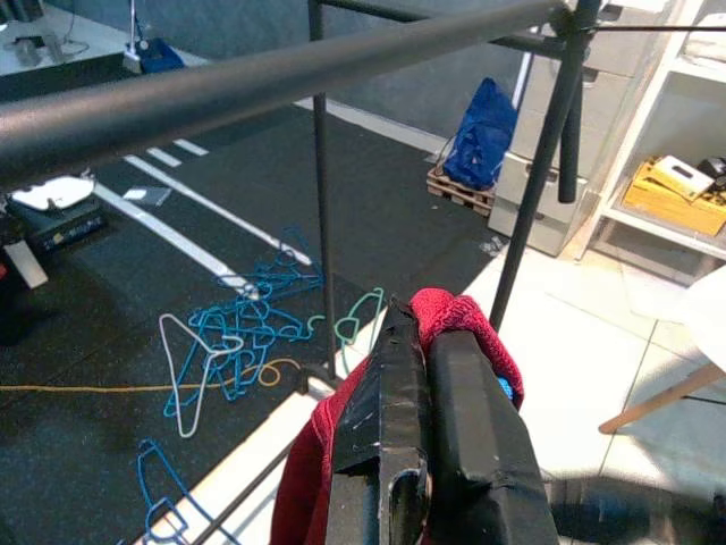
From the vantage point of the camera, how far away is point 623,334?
1.27m

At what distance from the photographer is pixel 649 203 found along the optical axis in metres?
1.41

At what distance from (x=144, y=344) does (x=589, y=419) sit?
3.477 feet

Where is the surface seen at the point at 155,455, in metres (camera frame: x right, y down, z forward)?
(-0.416, 0.363, 0.903)

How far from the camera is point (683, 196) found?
1.35 metres

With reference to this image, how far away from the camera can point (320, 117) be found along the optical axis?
0.68 meters

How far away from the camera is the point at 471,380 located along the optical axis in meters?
0.07

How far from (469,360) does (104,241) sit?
1473 millimetres

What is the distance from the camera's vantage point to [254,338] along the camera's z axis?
111.6cm

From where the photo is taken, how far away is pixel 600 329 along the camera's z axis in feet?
4.18

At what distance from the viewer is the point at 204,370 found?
104.9cm

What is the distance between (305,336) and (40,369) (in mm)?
591

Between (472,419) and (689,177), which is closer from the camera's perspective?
(472,419)

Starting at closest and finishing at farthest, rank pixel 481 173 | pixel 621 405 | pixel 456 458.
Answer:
1. pixel 456 458
2. pixel 621 405
3. pixel 481 173

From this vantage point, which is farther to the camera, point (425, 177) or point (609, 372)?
point (425, 177)

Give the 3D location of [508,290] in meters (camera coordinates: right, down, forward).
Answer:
(0.194, 0.025, 0.628)

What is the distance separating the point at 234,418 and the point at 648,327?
3.750ft

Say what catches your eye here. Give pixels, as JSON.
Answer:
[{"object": "black rail", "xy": [283, 85]}]
